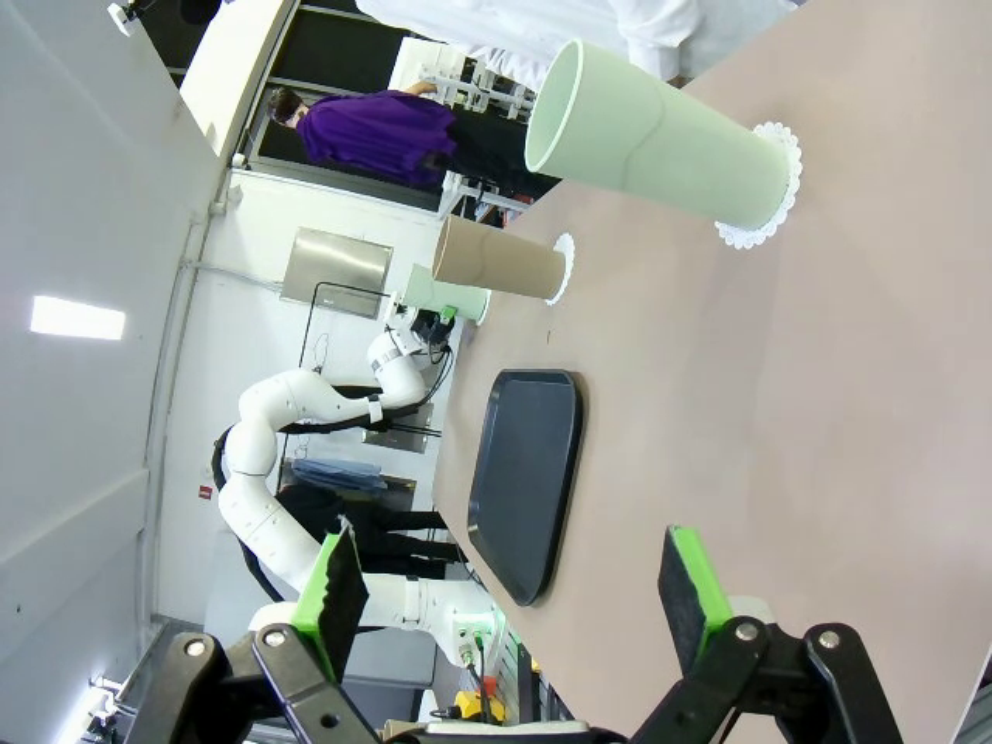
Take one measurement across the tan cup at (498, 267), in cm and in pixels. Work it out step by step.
Real span ~ 7.1 cm
Opposite edges: (494, 288), (507, 232)
Span in the image = sqrt((507 - 494)**2 + (288 - 232)**2) = 57 px
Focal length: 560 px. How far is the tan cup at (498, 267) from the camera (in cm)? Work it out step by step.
Depth = focal length * real span / span in the image = 560 * 7.1 / 57 = 69.8 cm
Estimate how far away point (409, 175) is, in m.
2.604
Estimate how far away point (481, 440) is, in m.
0.876
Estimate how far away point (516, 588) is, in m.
0.619
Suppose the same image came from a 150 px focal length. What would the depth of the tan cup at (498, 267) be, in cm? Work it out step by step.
Depth = focal length * real span / span in the image = 150 * 7.1 / 57 = 18.7 cm
